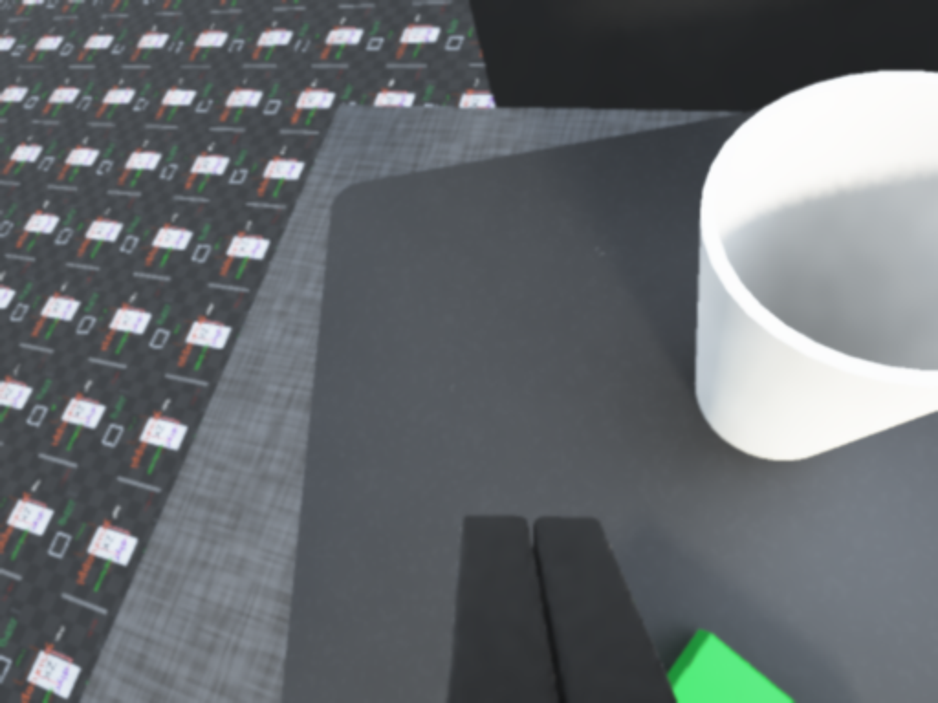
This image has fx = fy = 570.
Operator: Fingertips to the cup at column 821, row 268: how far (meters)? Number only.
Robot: 0.151
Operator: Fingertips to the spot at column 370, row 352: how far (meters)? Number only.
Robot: 0.176
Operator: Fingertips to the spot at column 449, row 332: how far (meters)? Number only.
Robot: 0.165
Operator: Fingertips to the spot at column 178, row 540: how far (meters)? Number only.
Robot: 0.211
